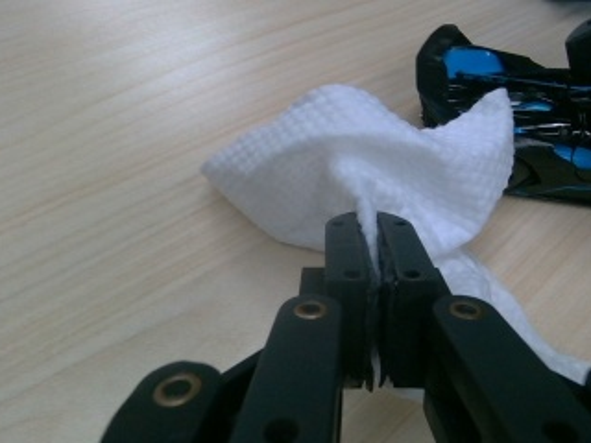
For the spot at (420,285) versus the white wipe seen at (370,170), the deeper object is the white wipe seen at (370,170).
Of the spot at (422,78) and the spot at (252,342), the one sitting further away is the spot at (422,78).
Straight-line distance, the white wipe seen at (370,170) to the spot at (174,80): 12.9 cm.
